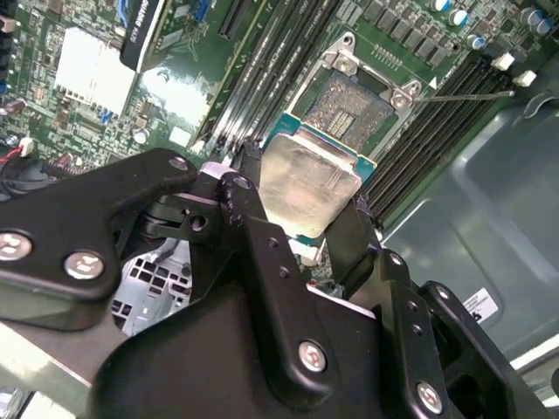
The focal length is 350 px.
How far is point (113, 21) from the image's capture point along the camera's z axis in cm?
21.2

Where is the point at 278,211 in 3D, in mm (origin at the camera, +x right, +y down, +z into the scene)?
(0, 2, 152)

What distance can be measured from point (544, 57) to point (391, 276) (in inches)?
8.42

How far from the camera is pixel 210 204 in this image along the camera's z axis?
10.5 cm

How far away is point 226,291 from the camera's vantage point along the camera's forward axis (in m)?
0.08

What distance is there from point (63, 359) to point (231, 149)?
20.9 centimetres

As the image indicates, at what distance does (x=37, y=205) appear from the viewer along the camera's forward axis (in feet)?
0.21

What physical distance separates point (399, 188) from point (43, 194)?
25.2cm

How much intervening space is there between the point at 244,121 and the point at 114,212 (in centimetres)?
18.1

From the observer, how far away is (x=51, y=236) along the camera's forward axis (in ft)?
0.20

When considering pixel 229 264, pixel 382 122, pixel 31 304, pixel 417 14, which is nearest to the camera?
pixel 31 304

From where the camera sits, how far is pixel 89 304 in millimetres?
56

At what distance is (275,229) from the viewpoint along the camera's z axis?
0.302 ft

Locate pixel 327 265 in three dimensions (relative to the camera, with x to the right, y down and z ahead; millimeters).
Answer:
(46, 54, 324)

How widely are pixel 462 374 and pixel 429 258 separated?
162 millimetres

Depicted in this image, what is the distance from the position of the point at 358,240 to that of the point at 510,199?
0.13m

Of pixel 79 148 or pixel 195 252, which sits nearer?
pixel 195 252

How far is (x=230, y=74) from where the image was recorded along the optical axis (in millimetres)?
201

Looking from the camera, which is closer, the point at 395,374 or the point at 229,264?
the point at 395,374

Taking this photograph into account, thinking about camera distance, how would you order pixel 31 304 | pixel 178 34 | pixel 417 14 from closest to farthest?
pixel 31 304 → pixel 178 34 → pixel 417 14

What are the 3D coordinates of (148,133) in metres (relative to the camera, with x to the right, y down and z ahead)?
(-0.094, -0.054, 0.253)

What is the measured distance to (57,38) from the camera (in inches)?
8.57

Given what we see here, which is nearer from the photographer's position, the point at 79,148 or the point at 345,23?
the point at 345,23
